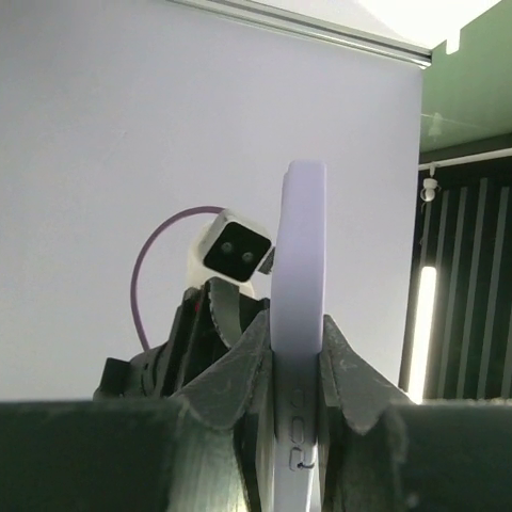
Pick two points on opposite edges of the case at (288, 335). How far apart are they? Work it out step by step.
Real size ≈ 1.2 cm
Endpoints: (270, 335), (322, 336)
Size in pixels = √((322 - 270)² + (336 - 335)²) = 52 px
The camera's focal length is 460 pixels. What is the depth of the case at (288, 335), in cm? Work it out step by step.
Distance = focal length · real size / size in pixels = 460 · 1.2 / 52 = 10.6 cm
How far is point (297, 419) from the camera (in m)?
0.112
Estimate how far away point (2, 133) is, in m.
0.737
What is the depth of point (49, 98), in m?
0.756
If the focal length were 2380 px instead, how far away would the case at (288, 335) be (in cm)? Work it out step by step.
Distance = focal length · real size / size in pixels = 2380 · 1.2 / 52 = 54.9 cm
